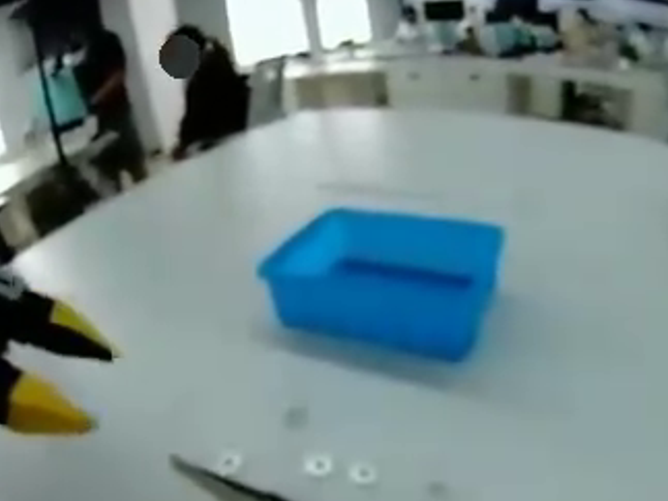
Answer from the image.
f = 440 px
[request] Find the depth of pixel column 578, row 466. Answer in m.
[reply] approximately 0.197 m
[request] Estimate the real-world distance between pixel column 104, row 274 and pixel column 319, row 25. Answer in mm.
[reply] approximately 4793 mm
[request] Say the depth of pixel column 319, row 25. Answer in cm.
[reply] approximately 453.3 cm
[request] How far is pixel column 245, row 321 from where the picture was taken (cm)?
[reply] approximately 36.6 cm
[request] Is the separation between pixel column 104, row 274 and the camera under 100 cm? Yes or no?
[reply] yes
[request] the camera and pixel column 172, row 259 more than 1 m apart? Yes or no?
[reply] no
